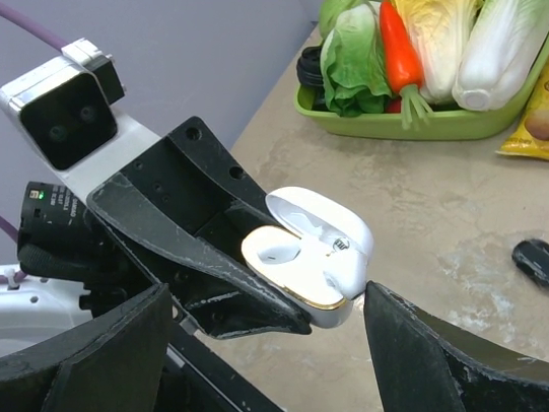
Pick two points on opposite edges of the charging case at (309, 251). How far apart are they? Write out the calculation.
Real size: about 4.1 cm
Edges: (287, 295), (335, 202)
Size in pixels = sqrt((335 - 287)^2 + (295 - 202)^2) = 105 px
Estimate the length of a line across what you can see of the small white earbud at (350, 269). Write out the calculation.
Real size: about 1.6 cm
Edges: (335, 285), (364, 255)
Size in pixels = sqrt((364 - 335)^2 + (285 - 255)^2) = 42 px
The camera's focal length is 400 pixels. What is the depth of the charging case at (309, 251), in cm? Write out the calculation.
Distance = focal length * real size / size in pixels = 400 * 4.1 / 105 = 15.6 cm
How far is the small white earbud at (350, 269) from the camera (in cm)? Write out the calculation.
Distance = focal length * real size / size in pixels = 400 * 1.6 / 42 = 15.2 cm
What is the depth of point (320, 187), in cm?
64.9
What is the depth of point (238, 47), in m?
0.799
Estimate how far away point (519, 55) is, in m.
0.418
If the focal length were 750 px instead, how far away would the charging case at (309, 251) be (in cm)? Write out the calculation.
Distance = focal length * real size / size in pixels = 750 * 4.1 / 105 = 29.3 cm
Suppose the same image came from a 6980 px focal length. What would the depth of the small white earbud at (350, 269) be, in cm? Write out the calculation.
Distance = focal length * real size / size in pixels = 6980 * 1.6 / 42 = 265.9 cm
